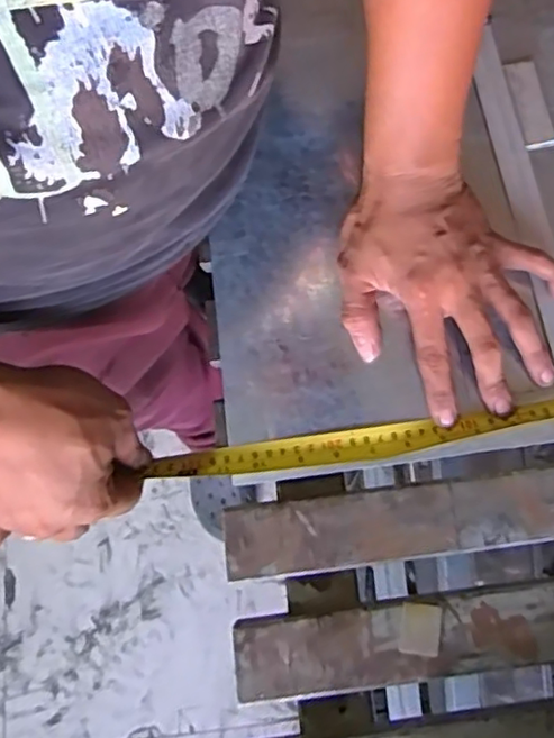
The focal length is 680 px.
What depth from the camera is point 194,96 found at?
1.056 ft

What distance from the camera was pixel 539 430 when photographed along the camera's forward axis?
1.560 feet

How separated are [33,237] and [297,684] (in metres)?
0.328

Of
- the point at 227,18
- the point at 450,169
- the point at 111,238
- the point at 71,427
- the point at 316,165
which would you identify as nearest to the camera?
the point at 227,18

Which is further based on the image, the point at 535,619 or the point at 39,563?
the point at 39,563

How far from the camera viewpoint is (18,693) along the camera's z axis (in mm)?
1336

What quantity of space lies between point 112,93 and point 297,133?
0.259m

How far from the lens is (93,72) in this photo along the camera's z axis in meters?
0.275

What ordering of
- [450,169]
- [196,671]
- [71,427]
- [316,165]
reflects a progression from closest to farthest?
[71,427] < [450,169] < [316,165] < [196,671]

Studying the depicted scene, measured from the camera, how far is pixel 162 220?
38.6cm

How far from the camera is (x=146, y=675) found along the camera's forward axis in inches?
52.00

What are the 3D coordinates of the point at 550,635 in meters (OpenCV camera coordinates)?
(0.182, 0.175, 0.457)

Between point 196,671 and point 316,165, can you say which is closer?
point 316,165

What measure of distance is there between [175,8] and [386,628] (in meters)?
0.395

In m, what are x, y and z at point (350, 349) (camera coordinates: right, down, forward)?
(0.055, -0.015, 0.505)

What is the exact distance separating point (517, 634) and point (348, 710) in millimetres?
128

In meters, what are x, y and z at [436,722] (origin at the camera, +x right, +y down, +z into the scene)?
(0.105, 0.227, 0.462)

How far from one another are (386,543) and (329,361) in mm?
132

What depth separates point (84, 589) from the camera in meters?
1.366

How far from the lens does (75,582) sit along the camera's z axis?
1369 millimetres

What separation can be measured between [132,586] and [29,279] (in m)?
1.079

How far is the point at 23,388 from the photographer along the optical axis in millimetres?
398

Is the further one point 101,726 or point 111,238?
point 101,726
